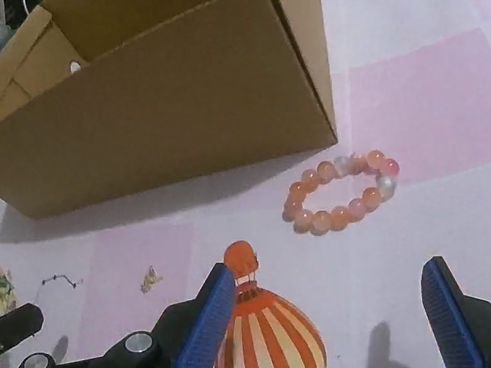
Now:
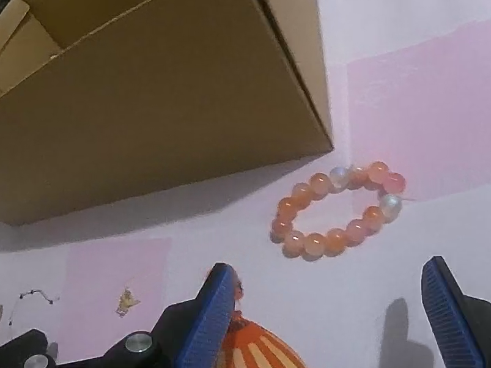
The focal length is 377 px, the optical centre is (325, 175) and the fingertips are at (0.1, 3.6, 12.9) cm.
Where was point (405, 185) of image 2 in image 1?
[399, 169]
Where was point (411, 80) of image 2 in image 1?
[405, 83]
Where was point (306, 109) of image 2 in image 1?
[316, 109]
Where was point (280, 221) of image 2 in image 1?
[291, 202]
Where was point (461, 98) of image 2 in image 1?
[448, 96]
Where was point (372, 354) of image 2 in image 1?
[372, 315]
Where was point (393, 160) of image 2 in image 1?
[388, 149]
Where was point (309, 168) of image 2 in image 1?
[316, 158]
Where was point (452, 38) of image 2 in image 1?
[442, 45]
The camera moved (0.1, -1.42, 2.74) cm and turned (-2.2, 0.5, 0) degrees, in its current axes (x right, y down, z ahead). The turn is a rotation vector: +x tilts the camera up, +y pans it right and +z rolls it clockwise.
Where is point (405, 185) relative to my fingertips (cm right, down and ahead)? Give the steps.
In image 1: (399, 169)
Lens distortion: small
Corrected for the turn = (399, 169) rotated by (2.2, -0.5, 0) degrees = (396, 155)
Disparity in y = 155 - 185 = -30 px
Pixels from centre = 155 - 175 = -20 px
Depth = (focal length * move down - pixels from centre * move ahead) / disparity = (377 * (-1.42) - (-20) * 2.74) / (-30) = (-535.34 - (-54.8)) / (-30) = -480.54 / (-30) = 16.0 cm
Right of the camera = (x - centre x) * depth / focal length = (405 - 325) * 16.0 / 377 = 3.4 cm
Down from the camera = (y - centre y) * depth / focal length = (185 - 175) * 16.0 / 377 = 0.4 cm
Offset = (right, down, depth) - fingertips = (3.4, 0.4, 16.0) - (0.1, 3.6, 12.9) = (3.3, -3.2, 3.1) cm
If I closed now, would that point be between the fingertips? no
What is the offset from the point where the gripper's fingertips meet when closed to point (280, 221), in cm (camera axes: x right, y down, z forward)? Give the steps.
In image 1: (291, 202)
Lens distortion: small
Corrected for the turn = (291, 202) rotated by (2.2, -0.5, 0) degrees = (288, 187)
Disparity in y = 187 - 221 = -34 px
Pixels from centre = 187 - 175 = 12 px
Depth = (focal length * move down - pixels from centre * move ahead) / disparity = (377 * (-1.42) - 12 * 2.74) / (-34) = (-535.34 - 32.88) / (-34) = -568.22 / (-34) = 16.7 cm
Right of the camera = (x - centre x) * depth / focal length = (280 - 325) * 16.7 / 377 = -2.0 cm
Down from the camera = (y - centre y) * depth / focal length = (221 - 175) * 16.7 / 377 = 2.0 cm
Offset = (right, down, depth) - fingertips = (-2.0, 2.0, 16.7) - (0.1, 3.6, 12.9) = (-2.1, -1.6, 3.8) cm
If I closed now, would that point be between the fingertips? no
